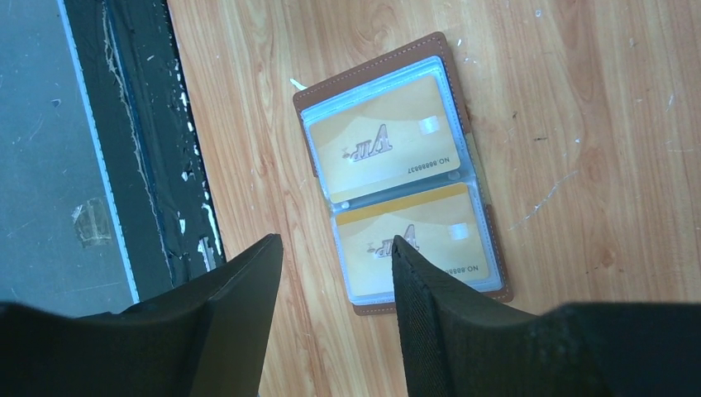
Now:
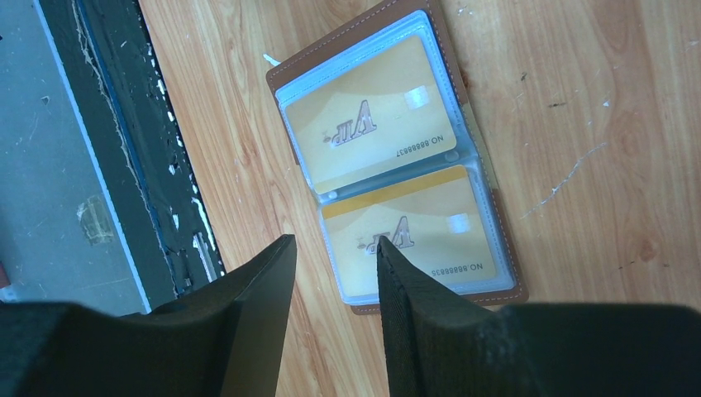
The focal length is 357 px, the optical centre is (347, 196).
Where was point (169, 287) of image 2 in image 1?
[167, 291]
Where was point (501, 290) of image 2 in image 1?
[492, 290]
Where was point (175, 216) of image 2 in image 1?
[182, 220]
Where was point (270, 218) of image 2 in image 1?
[281, 225]
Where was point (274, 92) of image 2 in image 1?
[299, 111]
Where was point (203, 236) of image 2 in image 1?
[210, 240]
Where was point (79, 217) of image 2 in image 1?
[74, 219]
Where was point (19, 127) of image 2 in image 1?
[19, 127]
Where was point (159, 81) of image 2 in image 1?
[182, 94]
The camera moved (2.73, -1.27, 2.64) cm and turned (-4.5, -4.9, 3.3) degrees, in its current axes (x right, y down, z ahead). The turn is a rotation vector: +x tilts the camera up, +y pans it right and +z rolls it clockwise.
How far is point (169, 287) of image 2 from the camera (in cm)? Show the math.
Same point in image 1: (167, 291)
Lens distortion: small
Corrected for the turn = (167, 291) rotated by (4.5, 4.9, -3.3) degrees = (211, 267)
Disparity in x = 211 − 169 = 42 px
Pixels from centre = 211 − 347 = -136 px
Depth = (focal length × move right − pixels from centre × move ahead) ÷ disparity = (357 × 2.73 − (-136) × 2.64) ÷ 42 = (974.61 − (-359.04)) ÷ 42 = 1333.65 ÷ 42 = 31.8 cm
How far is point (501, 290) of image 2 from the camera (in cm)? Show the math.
Same point in image 1: (492, 290)
Lens distortion: small
Corrected for the turn = (492, 290) rotated by (4.5, 4.9, -3.3) degrees = (531, 254)
Disparity in y = 254 − 290 = -36 px
Pixels from centre = 254 − 196 = 58 px
Depth = (focal length × move down − pixels from centre × move ahead) ÷ disparity = (357 × (-1.27) − 58 × 2.64) ÷ (-36) = (-453.39 − 153.12) ÷ (-36) = -606.51 ÷ (-36) = 16.8 cm
